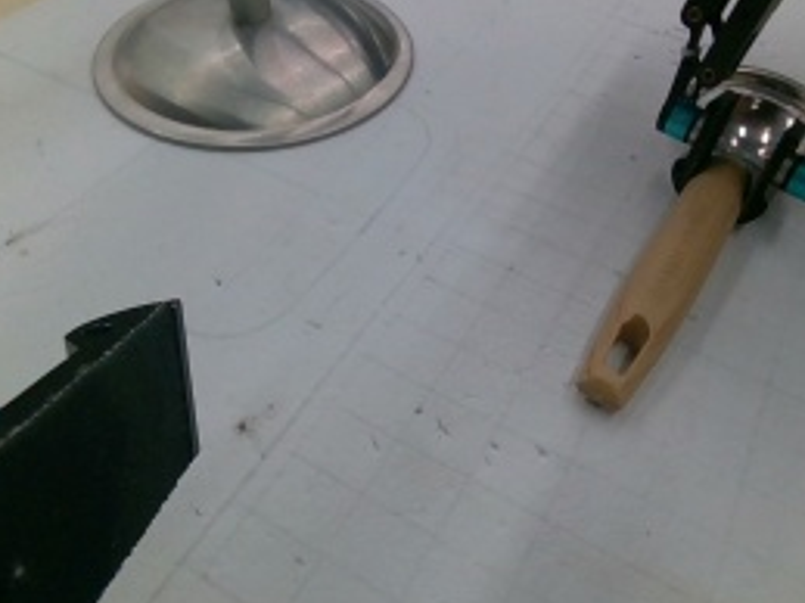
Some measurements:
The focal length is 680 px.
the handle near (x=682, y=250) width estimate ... 2.2 cm
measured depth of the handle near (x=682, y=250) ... 23.7 cm
